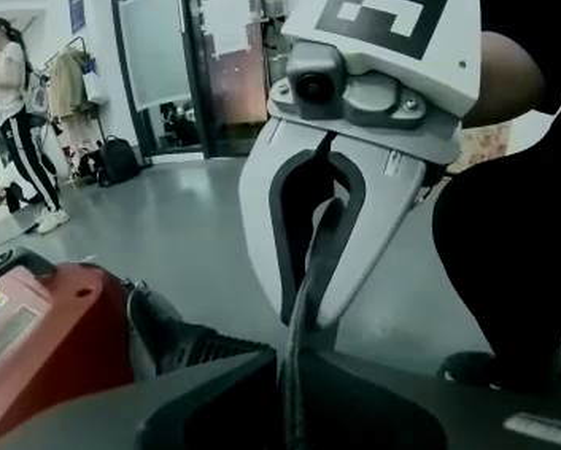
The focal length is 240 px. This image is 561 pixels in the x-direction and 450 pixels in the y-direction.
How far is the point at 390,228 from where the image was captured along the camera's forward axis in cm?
10.9

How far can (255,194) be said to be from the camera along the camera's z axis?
0.433 ft

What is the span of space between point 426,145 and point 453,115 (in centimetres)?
2.3

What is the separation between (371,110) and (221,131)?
215.2 centimetres

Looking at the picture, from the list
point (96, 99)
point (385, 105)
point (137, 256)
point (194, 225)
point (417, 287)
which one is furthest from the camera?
point (96, 99)

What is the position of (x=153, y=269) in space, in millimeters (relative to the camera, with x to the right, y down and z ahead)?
(-459, 157, 798)

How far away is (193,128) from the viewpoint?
7.043 feet

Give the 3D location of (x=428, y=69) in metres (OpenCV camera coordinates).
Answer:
(0.064, -0.069, 0.085)

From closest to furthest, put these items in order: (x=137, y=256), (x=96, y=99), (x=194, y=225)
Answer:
(x=137, y=256) → (x=194, y=225) → (x=96, y=99)

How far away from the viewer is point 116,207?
1367 millimetres

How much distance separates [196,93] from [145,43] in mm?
770

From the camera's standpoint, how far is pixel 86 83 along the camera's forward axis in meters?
1.481

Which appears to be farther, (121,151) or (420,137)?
(121,151)

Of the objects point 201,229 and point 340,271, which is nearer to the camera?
point 340,271

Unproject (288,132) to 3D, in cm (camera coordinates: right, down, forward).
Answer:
(0.4, -5.3, 13.2)

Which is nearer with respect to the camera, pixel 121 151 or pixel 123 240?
pixel 123 240

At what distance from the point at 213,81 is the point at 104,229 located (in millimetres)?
1450

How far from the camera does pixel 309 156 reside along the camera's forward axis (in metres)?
0.126

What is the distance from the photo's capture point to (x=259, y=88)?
1.741 m

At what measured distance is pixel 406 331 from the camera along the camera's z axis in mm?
509

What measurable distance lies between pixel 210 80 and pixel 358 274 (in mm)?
2192

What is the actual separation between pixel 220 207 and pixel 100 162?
154.5cm

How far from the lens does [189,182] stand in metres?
1.606
